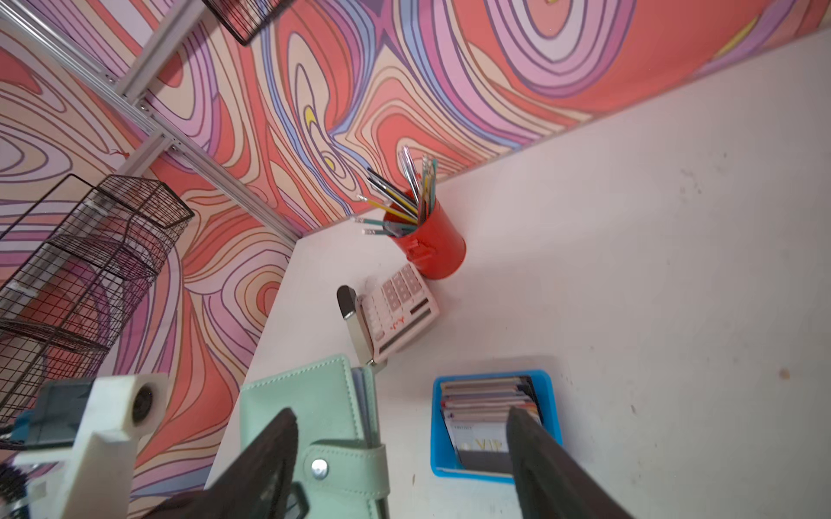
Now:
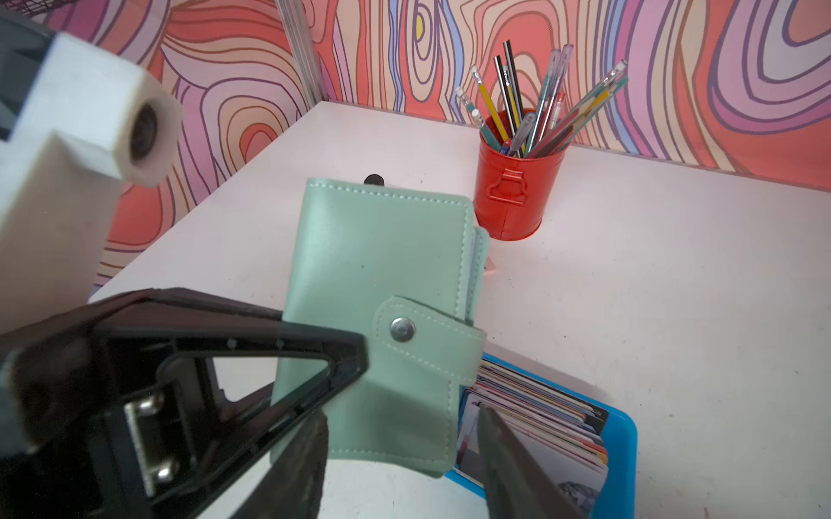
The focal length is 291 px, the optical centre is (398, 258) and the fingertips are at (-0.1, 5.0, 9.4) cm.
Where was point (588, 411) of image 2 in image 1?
[518, 382]
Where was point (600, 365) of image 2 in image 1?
[534, 336]
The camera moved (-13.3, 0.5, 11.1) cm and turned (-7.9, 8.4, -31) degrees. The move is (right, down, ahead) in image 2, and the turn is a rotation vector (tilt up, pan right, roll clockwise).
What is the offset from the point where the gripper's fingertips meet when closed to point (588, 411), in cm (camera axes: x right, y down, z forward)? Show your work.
In image 1: (518, 382)
Lens distortion: small
With the camera's turn undone = (518, 382) rotated by (7.9, -8.4, 31) degrees = (405, 364)
Shift in x = 405 - 588 = -183 px
Pixels from centre = 405 - 398 = 7 px
Depth = (focal length × move right - pixels from centre × move ahead) / shift = (291 × (-13.3) - 7 × 11.1) / (-183) = (-3870.3 - 77.7) / (-183) = -3948 / (-183) = 21.6 cm
Right of the camera ≈ 14.2 cm
Down from the camera ≈ 10.7 cm
Offset = (right, down, depth) - fingertips = (14.2, 10.7, 21.6) - (-0.1, 5.0, 9.4) = (14.3, 5.7, 12.2) cm
Would closing now pinch that exact spot? no
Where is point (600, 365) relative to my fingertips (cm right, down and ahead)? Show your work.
In image 1: (534, 336)
Lens distortion: small
With the camera's turn undone = (534, 336) rotated by (7.9, -8.4, 31) degrees = (439, 336)
Shift in x = 439 - 600 = -161 px
Pixels from centre = 439 - 398 = 41 px
Depth = (focal length × move right - pixels from centre × move ahead) / shift = (291 × (-13.3) - 41 × 11.1) / (-161) = (-3870.3 - 455.1) / (-161) = -4325.4 / (-161) = 26.9 cm
Right of the camera ≈ 18.8 cm
Down from the camera ≈ 9.3 cm
Offset = (right, down, depth) - fingertips = (18.8, 9.3, 26.9) - (-0.1, 5.0, 9.4) = (18.9, 4.3, 17.5) cm
Would closing now pinch that exact spot? no
